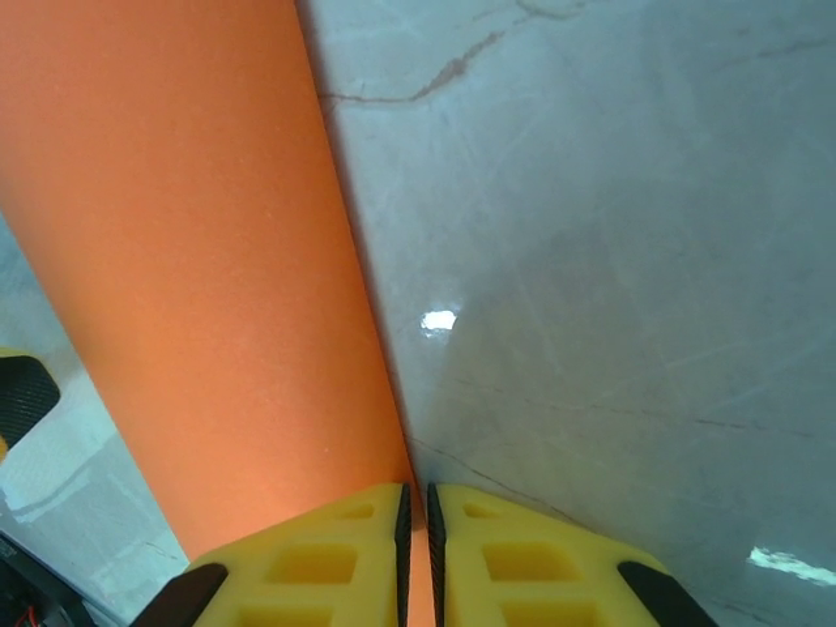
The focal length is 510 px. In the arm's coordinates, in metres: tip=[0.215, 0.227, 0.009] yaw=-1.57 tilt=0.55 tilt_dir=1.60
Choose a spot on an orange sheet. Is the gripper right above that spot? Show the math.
Orange sheet: pixel (173, 203)
Going straight down, the gripper lands at: (421, 506)
Offset right in the picture ≈ -0.034 m
Offset up in the picture ≈ 0.055 m
Picture right, in the arm's axes = (cos(yaw), sin(yaw)) = (cos(-1.57), sin(-1.57)) = (0.001, -1.000)
Picture up, in the arm's axes = (-sin(yaw), cos(yaw)) = (1.000, 0.001)
Move = offset right * picture right + offset up * picture up = -0.034 * (0.001, -1.000) + 0.055 * (1.000, 0.001) = (0.055, 0.034) m
Goal = tip + move = (0.215, 0.227) + (0.055, 0.034) = (0.270, 0.261) m
Length of the move = sqrt(0.055^2 + 0.034^2) = 0.065 m
Lined up (within 0.02 m)? 0.065 >= 0.02, so no
